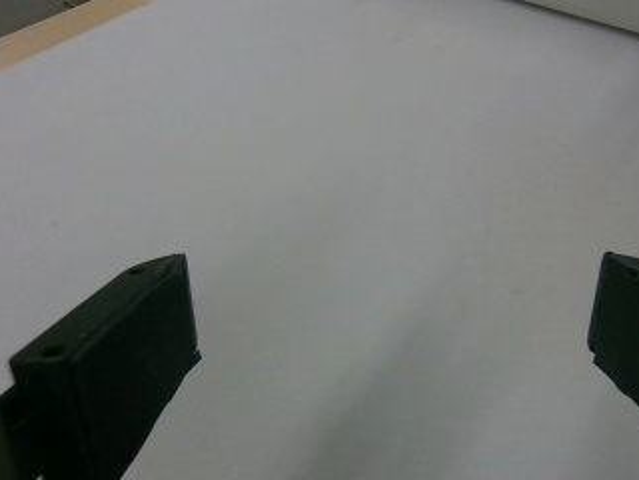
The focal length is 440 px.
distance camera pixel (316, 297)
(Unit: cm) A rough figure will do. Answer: Maybe 19 centimeters.
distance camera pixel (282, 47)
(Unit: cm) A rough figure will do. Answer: Maybe 32 centimeters.
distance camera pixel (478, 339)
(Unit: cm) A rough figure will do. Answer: Maybe 17 centimeters.
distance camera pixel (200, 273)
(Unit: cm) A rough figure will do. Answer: Maybe 20 centimeters.
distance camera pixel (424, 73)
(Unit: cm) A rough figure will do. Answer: Maybe 29 centimeters.
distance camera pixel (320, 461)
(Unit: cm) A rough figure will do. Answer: Maybe 15 centimeters.
